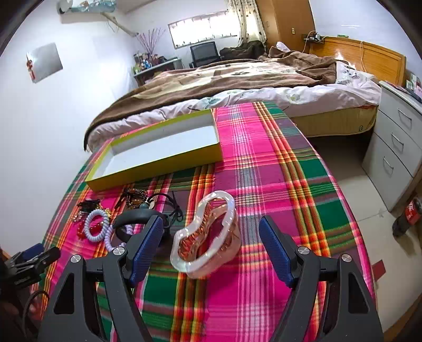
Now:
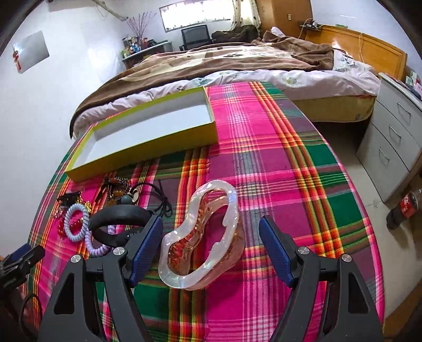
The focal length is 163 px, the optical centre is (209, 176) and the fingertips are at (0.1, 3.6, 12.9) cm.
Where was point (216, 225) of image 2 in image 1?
[218, 228]
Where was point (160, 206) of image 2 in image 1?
[172, 212]
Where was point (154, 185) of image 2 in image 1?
[168, 195]
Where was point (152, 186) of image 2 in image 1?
[166, 196]
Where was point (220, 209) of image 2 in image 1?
[222, 215]
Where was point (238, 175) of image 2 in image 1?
[239, 188]
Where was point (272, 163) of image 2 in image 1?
[268, 177]
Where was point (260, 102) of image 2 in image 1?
[262, 122]
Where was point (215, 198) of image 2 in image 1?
[218, 206]
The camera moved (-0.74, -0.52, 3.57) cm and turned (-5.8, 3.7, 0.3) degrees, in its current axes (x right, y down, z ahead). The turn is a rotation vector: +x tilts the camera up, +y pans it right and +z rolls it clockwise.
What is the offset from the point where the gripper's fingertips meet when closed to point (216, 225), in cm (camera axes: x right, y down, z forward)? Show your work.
In image 1: (218, 228)
Lens distortion: small
Corrected for the turn = (218, 228) rotated by (5.8, -3.7, -0.3) degrees = (208, 210)
Disparity in y = 210 - 225 = -15 px
Pixels from centre = 210 - 176 = 34 px
Depth = (focal length * move down - pixels from centre * move ahead) / disparity = (163 * (-0.52) - 34 * 3.57) / (-15) = (-84.76 - 121.38) / (-15) = -206.14 / (-15) = 13.7 cm
Right of the camera ~ 0.6 cm
Down from the camera ~ 4.3 cm
From the fingertips = (right, down, depth) - fingertips = (0.6, 4.3, 13.7) - (0.1, 3.6, 12.9) = (0.5, 0.7, 0.8) cm
Between the fingers? maybe
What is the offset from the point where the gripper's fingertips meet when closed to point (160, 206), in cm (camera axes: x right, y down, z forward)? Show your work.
In image 1: (172, 212)
Lens distortion: small
Corrected for the turn = (172, 212) rotated by (5.8, -3.7, -0.3) degrees = (162, 196)
Disparity in y = 196 - 206 = -10 px
Pixels from centre = 196 - 176 = 20 px
Depth = (focal length * move down - pixels from centre * move ahead) / disparity = (163 * (-0.52) - 20 * 3.57) / (-10) = (-84.76 - 71.4) / (-10) = -156.16 / (-10) = 15.6 cm
Right of the camera ~ -5.0 cm
Down from the camera ~ 3.0 cm
From the fingertips = (right, down, depth) - fingertips = (-5.0, 3.0, 15.6) - (0.1, 3.6, 12.9) = (-5.1, -0.6, 2.7) cm
Between the fingers? no
